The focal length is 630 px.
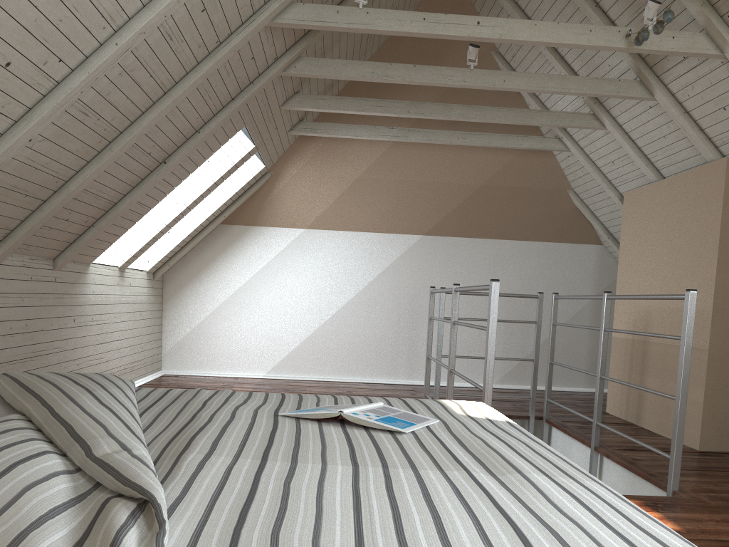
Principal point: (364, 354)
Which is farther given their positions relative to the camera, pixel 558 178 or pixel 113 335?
pixel 558 178

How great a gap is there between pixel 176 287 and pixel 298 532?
4.94 m

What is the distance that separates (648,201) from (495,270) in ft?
5.28

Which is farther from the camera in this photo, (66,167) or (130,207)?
(130,207)

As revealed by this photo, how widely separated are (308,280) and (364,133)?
1385 mm

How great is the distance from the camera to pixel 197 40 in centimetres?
243

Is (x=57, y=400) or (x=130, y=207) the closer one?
(x=57, y=400)

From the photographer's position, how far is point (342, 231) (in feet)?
17.5

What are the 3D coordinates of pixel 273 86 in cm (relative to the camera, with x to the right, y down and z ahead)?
(-51, -149, 349)

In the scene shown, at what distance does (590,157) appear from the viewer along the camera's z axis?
4.50 m

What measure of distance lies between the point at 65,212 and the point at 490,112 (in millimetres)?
2557

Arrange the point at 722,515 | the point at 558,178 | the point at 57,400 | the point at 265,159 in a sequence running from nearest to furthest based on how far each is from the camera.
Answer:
the point at 57,400 < the point at 722,515 < the point at 265,159 < the point at 558,178

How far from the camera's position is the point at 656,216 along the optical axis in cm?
391

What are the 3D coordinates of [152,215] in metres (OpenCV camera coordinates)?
(-1.41, -0.93, 4.17)

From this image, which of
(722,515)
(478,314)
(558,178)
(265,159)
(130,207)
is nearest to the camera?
(722,515)

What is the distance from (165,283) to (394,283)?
6.38ft

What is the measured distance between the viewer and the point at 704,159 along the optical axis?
3.49 m

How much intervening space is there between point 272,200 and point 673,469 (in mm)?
3712

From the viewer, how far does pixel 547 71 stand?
4100 millimetres

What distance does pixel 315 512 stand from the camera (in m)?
0.75

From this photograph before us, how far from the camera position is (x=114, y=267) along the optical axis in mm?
4121

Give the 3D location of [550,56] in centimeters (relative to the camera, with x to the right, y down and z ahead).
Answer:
(115, -184, 386)

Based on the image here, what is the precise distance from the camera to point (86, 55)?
78.5 inches
